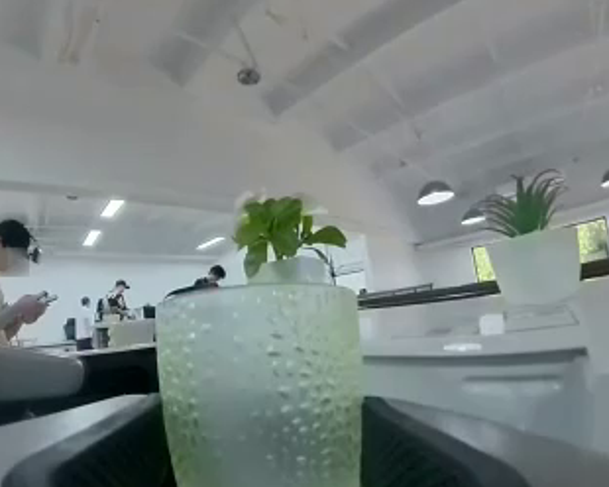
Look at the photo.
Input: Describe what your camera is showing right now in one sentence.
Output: A frosted, pale green textured cup is held up close between dark gripper fingers in a bright white room, with potted plants, hanging lamps and a few people in the background.
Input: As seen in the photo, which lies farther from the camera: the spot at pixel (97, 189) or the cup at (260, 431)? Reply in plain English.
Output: That would be the spot at pixel (97, 189).
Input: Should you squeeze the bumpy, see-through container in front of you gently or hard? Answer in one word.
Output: Gently
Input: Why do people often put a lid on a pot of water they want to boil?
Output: The lid traps heat, so the water boils faster.
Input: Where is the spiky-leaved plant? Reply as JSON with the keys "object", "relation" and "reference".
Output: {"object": "spiky-leaved plant", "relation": "in", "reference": "white pot"}
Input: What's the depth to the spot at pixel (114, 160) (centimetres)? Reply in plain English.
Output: 244 centimeters from the camera.
